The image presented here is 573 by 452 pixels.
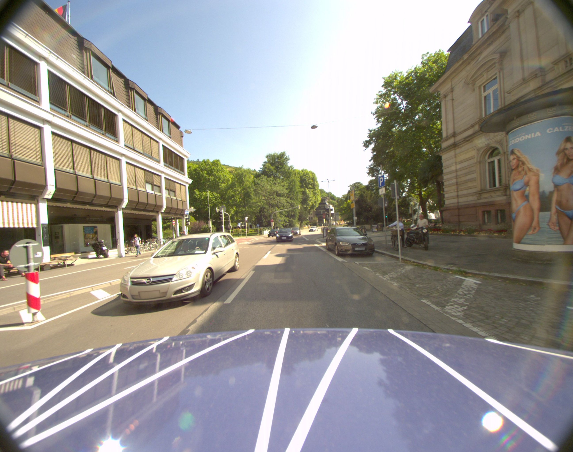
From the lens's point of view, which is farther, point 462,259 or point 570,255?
point 462,259

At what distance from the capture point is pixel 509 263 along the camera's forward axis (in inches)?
247

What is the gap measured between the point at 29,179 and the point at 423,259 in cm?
1796

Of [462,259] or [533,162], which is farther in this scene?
[462,259]

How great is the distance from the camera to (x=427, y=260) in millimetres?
7707

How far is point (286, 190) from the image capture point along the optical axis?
55.6 metres

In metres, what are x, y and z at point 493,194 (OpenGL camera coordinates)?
(12.78, 2.06, -12.49)

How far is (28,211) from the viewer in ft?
32.3

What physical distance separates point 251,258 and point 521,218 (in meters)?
10.7

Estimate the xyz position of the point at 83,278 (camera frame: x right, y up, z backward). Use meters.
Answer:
(-8.54, -2.11, -8.41)

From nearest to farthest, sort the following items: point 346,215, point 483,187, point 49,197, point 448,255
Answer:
point 448,255, point 49,197, point 483,187, point 346,215

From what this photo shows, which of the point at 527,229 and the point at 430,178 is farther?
the point at 430,178

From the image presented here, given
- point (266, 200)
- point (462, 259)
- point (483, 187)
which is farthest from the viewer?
point (266, 200)

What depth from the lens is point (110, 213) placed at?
56.0 ft

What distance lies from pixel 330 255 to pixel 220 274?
6982mm

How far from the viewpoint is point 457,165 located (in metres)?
14.9

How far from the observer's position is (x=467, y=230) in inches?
541

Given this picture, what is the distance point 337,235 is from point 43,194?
1541 centimetres

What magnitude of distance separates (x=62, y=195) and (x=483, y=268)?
62.5 ft

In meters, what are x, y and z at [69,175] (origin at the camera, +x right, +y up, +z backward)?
(-12.39, 2.99, -11.46)

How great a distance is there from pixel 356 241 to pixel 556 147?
6.19 m

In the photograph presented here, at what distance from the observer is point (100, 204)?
1322cm

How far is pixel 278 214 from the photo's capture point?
55654 mm
